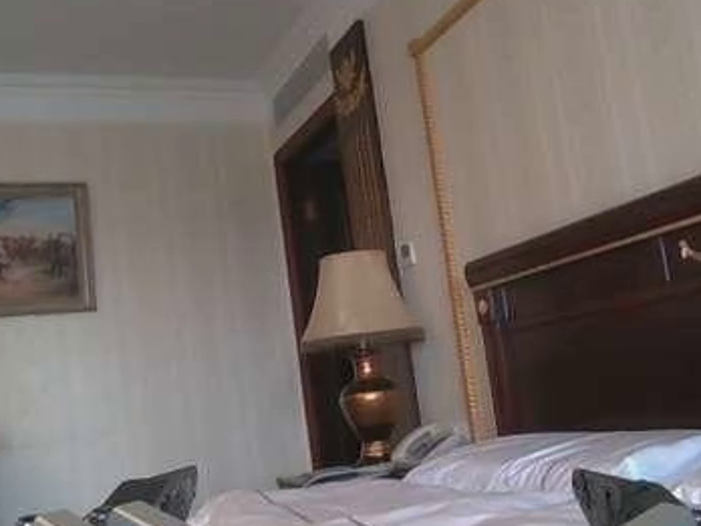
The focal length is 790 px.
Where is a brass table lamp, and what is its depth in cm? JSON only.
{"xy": [359, 311], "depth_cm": 265.6}
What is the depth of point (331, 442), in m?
3.880
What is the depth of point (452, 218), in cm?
260.2
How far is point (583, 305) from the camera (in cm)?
196.6
